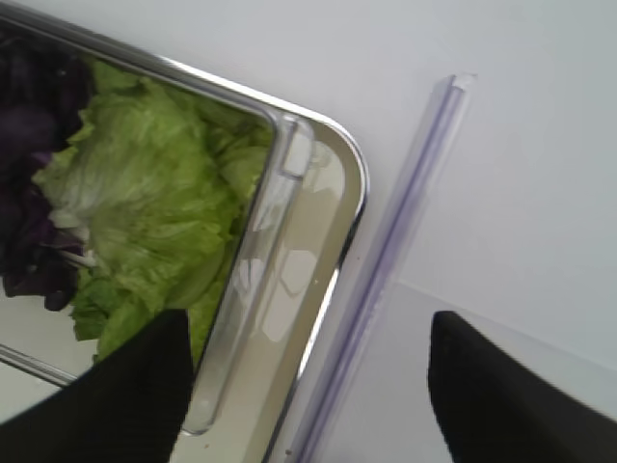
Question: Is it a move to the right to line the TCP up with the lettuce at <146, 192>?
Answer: no

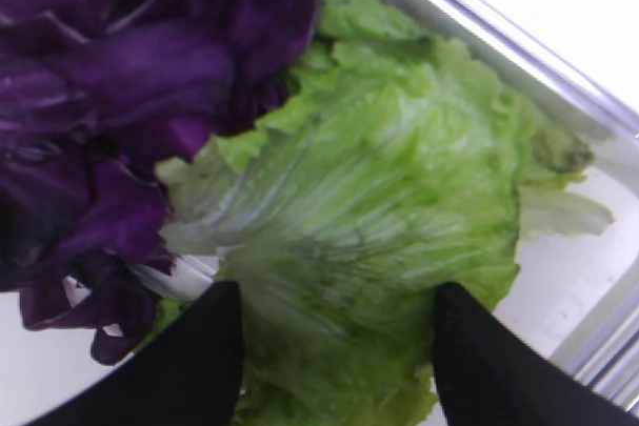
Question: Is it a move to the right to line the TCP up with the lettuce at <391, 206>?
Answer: yes

